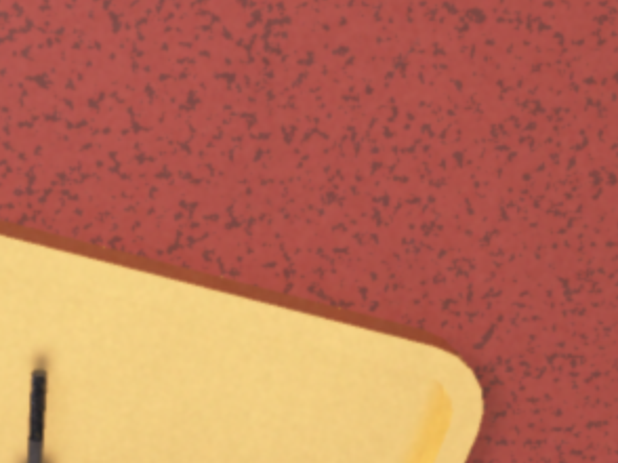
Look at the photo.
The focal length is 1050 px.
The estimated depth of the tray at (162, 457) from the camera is 25.7 centimeters.
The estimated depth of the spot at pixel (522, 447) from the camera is 27.7 centimeters.
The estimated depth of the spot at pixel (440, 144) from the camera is 24.7 centimeters.
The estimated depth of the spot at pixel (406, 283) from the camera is 25.7 centimeters.
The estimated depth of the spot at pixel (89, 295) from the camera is 24.1 centimeters.
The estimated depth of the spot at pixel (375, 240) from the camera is 25.2 centimeters.
